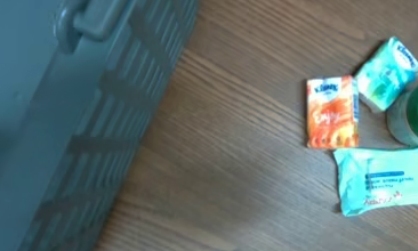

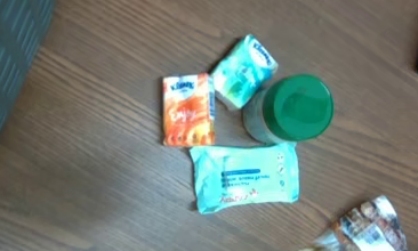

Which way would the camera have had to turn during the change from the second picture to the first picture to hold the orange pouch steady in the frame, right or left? Right
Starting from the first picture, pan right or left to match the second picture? Right
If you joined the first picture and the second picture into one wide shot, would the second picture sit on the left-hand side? No
